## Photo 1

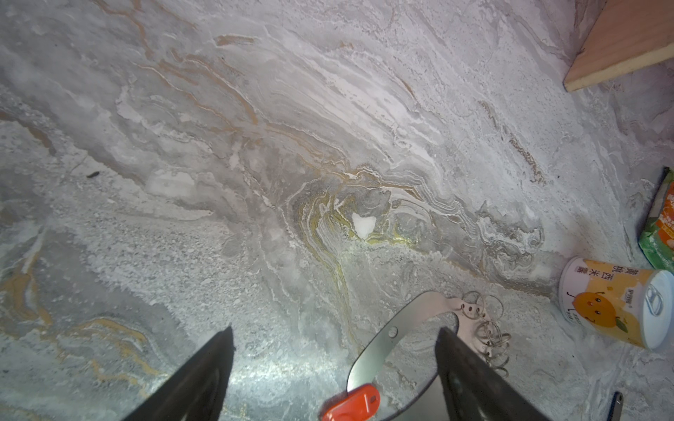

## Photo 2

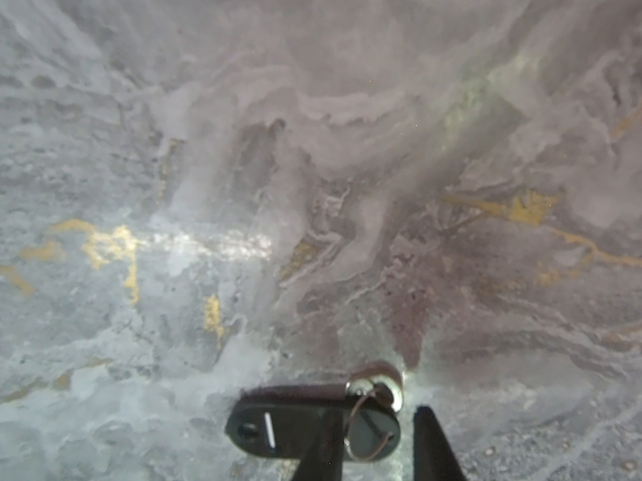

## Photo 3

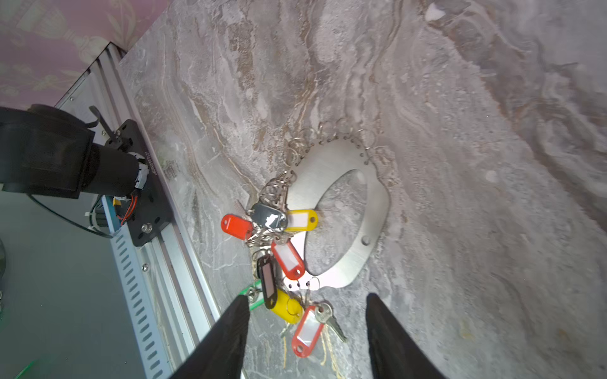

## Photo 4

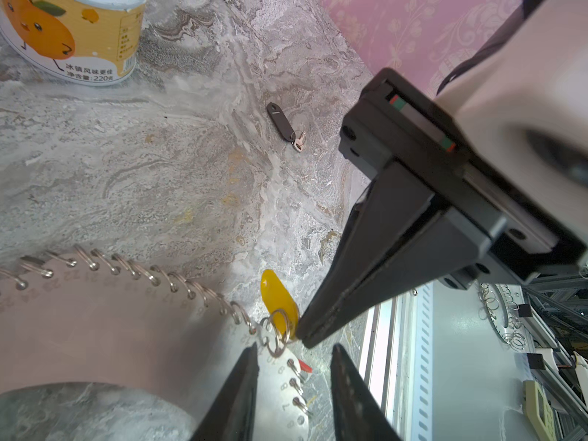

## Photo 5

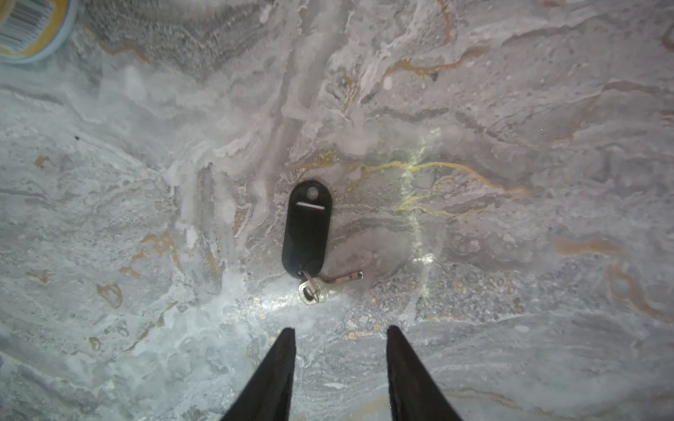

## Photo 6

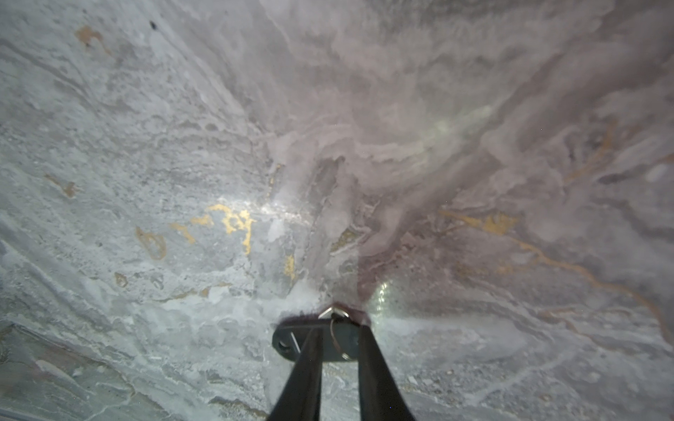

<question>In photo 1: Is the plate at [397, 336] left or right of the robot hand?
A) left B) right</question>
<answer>B) right</answer>
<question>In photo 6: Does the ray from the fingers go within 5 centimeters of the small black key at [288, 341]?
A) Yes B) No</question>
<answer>A) Yes</answer>
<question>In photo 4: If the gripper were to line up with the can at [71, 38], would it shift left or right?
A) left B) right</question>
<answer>A) left</answer>
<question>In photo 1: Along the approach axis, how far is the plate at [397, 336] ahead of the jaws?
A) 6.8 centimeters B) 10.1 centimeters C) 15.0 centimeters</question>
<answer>A) 6.8 centimeters</answer>
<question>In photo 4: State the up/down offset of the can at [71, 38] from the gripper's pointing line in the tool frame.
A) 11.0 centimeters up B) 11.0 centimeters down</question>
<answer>A) 11.0 centimeters up</answer>
